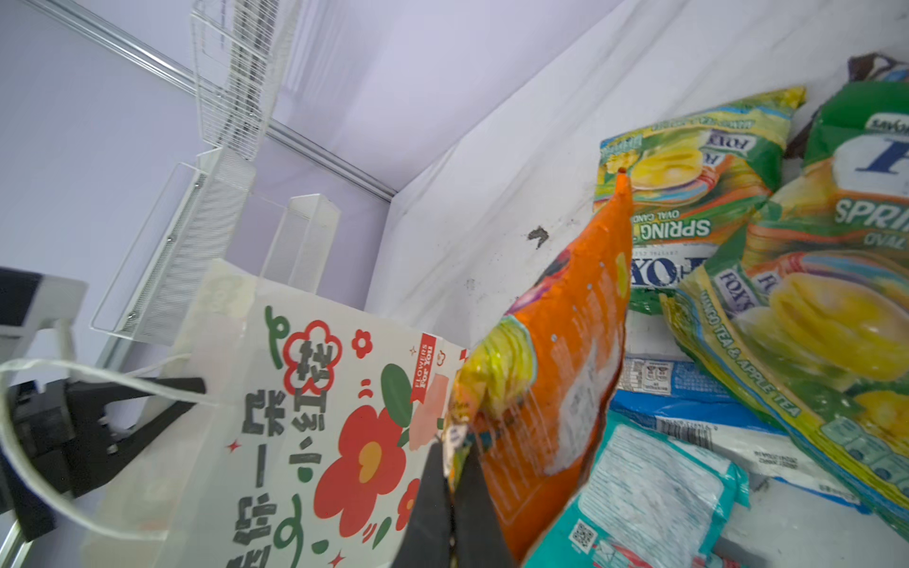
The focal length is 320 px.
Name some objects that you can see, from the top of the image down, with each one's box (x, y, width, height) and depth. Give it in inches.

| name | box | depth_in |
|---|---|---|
| green candy bag | [595, 87, 210, 226] | 8.7 |
| white wire basket | [91, 148, 164, 197] | 20.5 |
| white wire basket | [260, 194, 80, 99] | 28.4 |
| blue white snack package | [610, 355, 260, 159] | 8.1 |
| teal plastic packet | [524, 411, 225, 157] | 6.9 |

